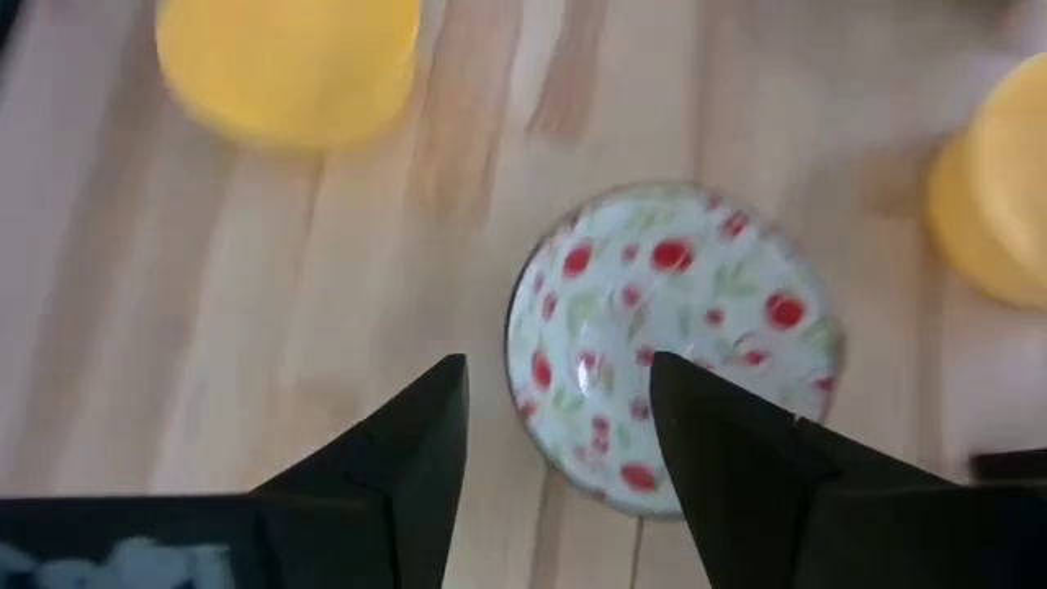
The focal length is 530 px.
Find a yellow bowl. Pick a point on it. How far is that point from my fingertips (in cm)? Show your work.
Where the fingertips would meet: pixel (572, 385), depth ≈ 10.9 cm
Yellow bowl: pixel (288, 72), depth ≈ 24.9 cm
Forward = object depth − fingertip depth = 24.9 − 10.9 = 14.0 cm
Right of the fingertips ≈ -12.0 cm
Down from the fingertips ≈ -12.3 cm
Total distance = √(forward² + right² + down²) = √(14.0² + (-12.0)² + (-12.3)²) = 22.2 cm
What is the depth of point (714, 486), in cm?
8.1
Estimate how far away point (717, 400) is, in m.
0.08
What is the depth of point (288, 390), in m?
0.25
